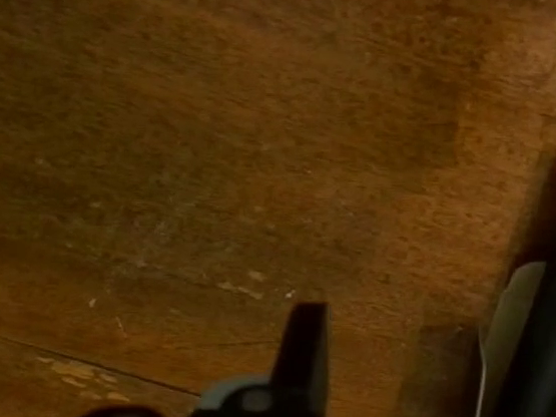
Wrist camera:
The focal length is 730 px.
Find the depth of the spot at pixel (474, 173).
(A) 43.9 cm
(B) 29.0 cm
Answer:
(B)
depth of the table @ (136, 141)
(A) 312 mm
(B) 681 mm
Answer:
(A)
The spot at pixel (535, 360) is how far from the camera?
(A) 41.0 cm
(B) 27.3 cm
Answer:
(B)
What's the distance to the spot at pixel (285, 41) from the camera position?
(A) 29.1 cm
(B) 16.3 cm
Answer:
(A)
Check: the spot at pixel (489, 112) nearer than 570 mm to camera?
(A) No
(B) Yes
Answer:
(B)
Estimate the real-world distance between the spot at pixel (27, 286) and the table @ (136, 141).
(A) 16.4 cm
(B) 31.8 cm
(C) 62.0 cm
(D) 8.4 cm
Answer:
(D)
